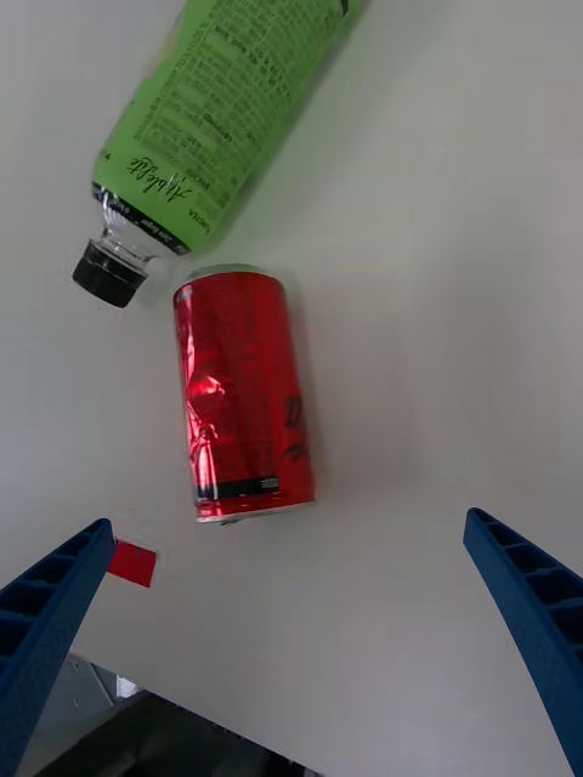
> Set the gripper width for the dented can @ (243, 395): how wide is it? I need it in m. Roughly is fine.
0.05 m
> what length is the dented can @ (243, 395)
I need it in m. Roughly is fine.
0.10 m
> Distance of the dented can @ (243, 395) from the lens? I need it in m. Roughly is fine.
0.19 m
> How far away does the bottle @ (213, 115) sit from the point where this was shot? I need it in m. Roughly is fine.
0.21 m
